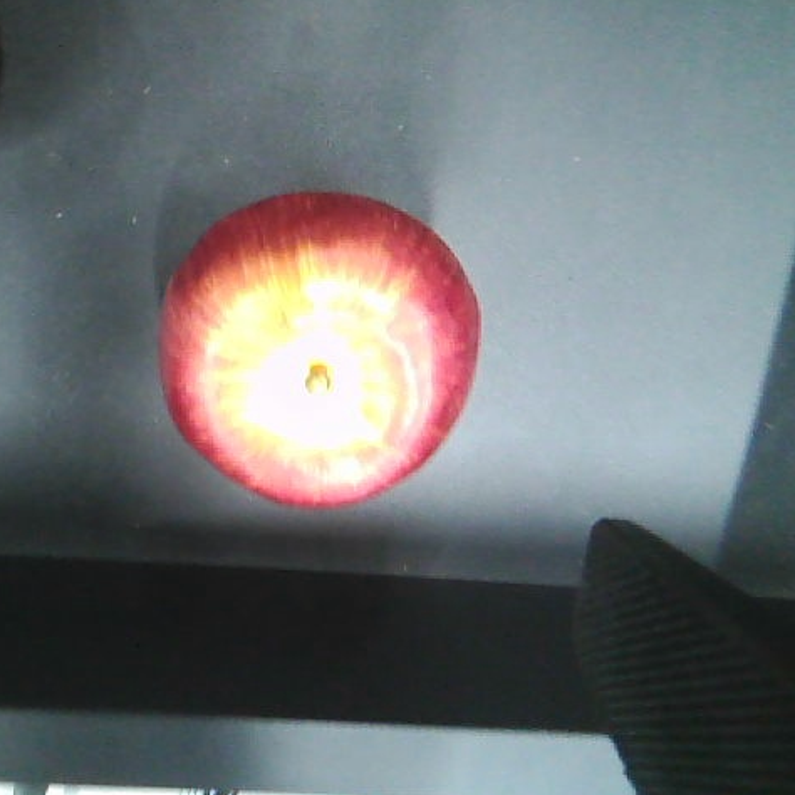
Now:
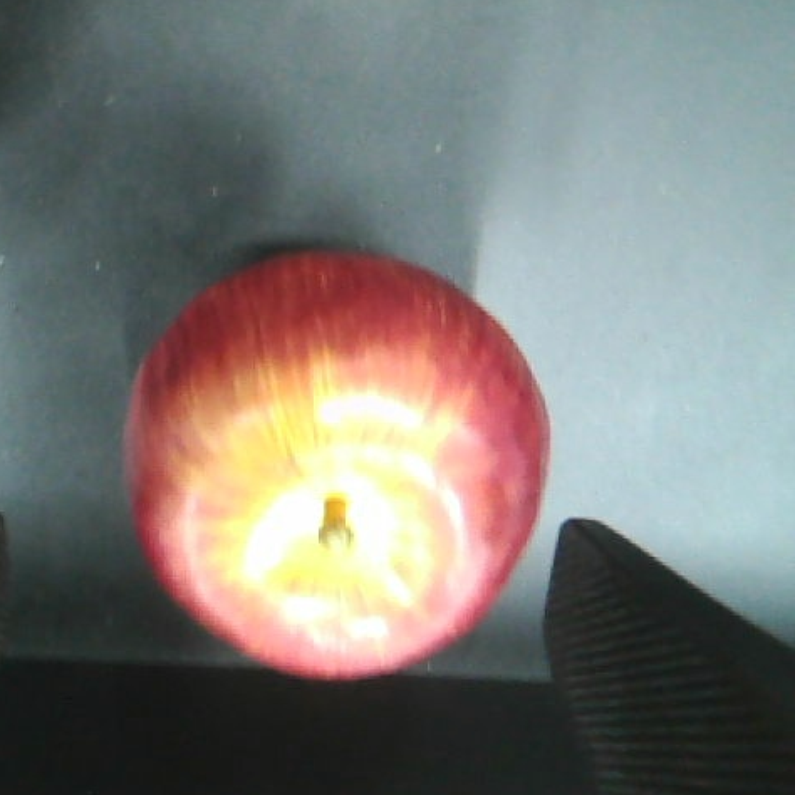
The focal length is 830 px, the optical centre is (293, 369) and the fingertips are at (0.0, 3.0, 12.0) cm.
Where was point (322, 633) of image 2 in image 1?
[309, 465]
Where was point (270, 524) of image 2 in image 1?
[270, 372]
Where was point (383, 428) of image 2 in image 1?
[350, 298]
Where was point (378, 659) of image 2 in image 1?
[352, 488]
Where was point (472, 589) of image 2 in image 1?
[421, 426]
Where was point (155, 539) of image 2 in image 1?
[184, 392]
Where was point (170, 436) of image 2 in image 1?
[196, 309]
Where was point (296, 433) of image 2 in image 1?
[288, 299]
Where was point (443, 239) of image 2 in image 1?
[406, 199]
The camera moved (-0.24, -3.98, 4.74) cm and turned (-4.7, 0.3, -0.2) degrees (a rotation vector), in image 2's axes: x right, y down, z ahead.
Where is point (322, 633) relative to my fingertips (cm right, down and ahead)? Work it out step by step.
Match in image 1: (309, 465)
Lens distortion: small
Corrected for the turn = (309, 465) rotated by (4.7, -0.3, 0.2) degrees = (304, 397)
Disparity in y = 397 − 633 = -236 px
Pixels from centre = 397 − 369 = 28 px
Depth = (focal length × move down − pixels from centre × move ahead) ÷ disparity = (830 × (-3.98) − 28 × 4.74) ÷ (-236) = (-3303.4 − 132.72) ÷ (-236) = -3436.12 ÷ (-236) = 14.6 cm
Right of the camera = (x − centre x) × depth ÷ focal length = (322 − 293) × 14.6 ÷ 830 = 0.5 cm
Down from the camera = (y − centre y) × depth ÷ focal length = (633 − 369) × 14.6 ÷ 830 = 4.6 cm
From the fingertips = (right, down, depth) − fingertips = (0.5, 4.6, 14.6) − (0.0, 3.0, 12.0) = (0.5, 1.6, 2.6) cm
Between the fingers? no
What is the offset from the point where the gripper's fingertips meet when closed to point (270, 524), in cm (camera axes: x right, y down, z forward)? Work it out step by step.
Match in image 1: (270, 372)
Lens distortion: small
Corrected for the turn = (270, 372) rotated by (4.7, -0.3, 0.2) degrees = (266, 304)
Disparity in y = 304 − 524 = -220 px
Pixels from centre = 304 − 369 = -65 px
Depth = (focal length × move down − pixels from centre × move ahead) ÷ disparity = (830 × (-3.98) − (-65) × 4.74) ÷ (-220) = (-3303.4 − (-308.1)) ÷ (-220) = -2995.3 ÷ (-220) = 13.6 cm
Right of the camera = (x − centre x) × depth ÷ focal length = (270 − 293) × 13.6 ÷ 830 = -0.4 cm
Down from the camera = (y − centre y) × depth ÷ focal length = (524 − 369) × 13.6 ÷ 830 = 2.5 cm
From the fingertips = (right, down, depth) − fingertips = (-0.4, 2.5, 13.6) − (0.0, 3.0, 12.0) = (-0.4, -0.5, 1.6) cm
Between the fingers? no
